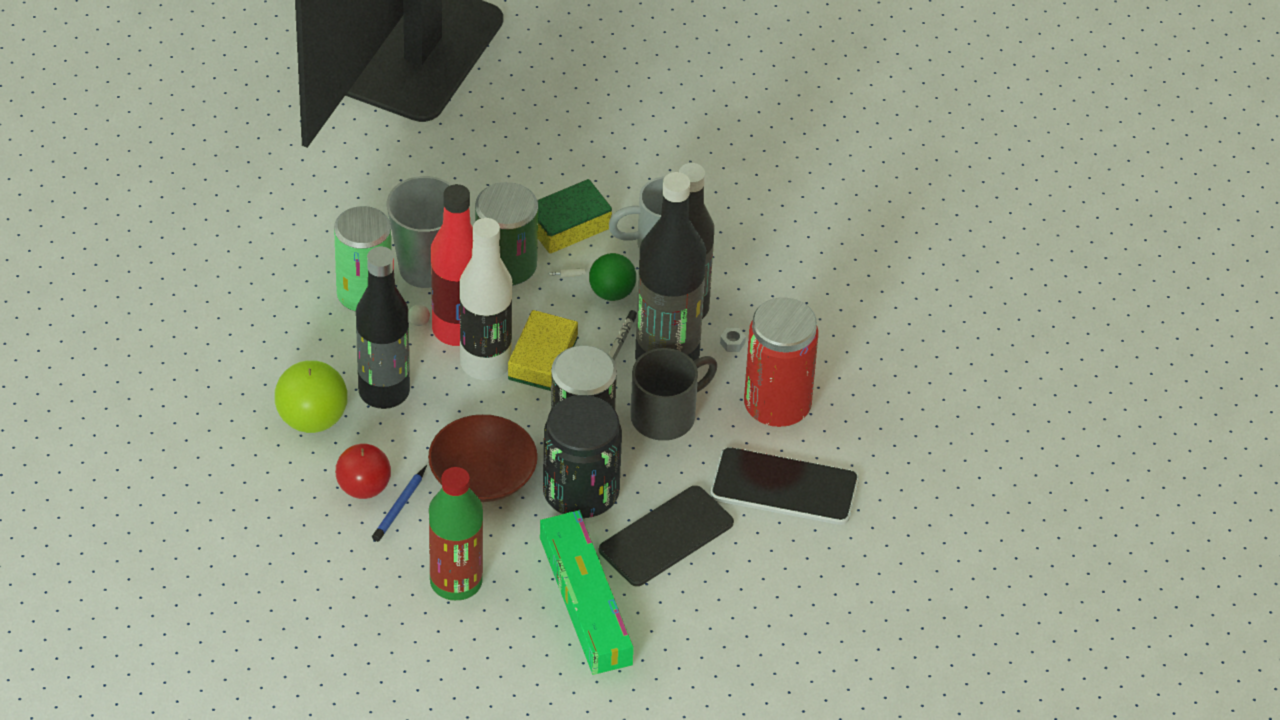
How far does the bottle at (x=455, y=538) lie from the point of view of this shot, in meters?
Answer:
4.54 meters
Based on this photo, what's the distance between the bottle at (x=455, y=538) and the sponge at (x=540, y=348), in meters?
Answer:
0.37 meters
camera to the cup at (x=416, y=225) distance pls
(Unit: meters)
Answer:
4.93 meters
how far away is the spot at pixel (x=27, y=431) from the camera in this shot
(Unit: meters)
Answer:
4.77 meters
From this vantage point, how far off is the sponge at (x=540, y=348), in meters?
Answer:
4.83 meters
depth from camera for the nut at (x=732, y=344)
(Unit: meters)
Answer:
4.87 meters
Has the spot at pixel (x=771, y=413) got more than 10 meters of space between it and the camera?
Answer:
no
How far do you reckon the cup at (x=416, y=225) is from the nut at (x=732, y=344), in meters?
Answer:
0.41 meters
